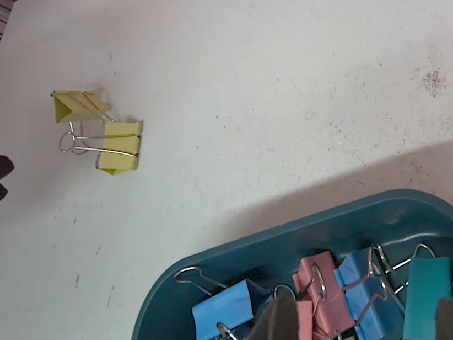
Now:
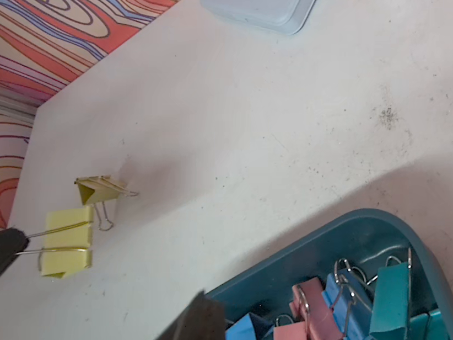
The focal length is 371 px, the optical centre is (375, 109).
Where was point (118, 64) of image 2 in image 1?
out of view
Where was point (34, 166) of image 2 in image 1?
[5, 67]
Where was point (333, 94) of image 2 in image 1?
[368, 43]
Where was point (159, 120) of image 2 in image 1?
[155, 39]
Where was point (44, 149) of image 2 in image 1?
[19, 49]
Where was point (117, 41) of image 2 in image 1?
out of view
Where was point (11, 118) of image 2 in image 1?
out of view
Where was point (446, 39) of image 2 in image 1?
out of view
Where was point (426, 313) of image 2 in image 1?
out of view
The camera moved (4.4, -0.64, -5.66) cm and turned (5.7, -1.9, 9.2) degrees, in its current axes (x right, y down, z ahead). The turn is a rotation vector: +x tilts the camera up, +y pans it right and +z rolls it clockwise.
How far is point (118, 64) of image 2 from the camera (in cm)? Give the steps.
Match in image 1: out of view, so can't triangulate
Depth by eye ~ 66.1 cm
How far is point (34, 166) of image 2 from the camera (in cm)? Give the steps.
Match in image 1: (5, 67)
Lens distortion: small
Without the rotation = (5, 67) rotated by (-5.7, 1.9, -9.2) degrees = (29, 161)
Disparity in x = 29 - 34 = -5 px, too small to triangulate
Depth by eye ~ 66.9 cm
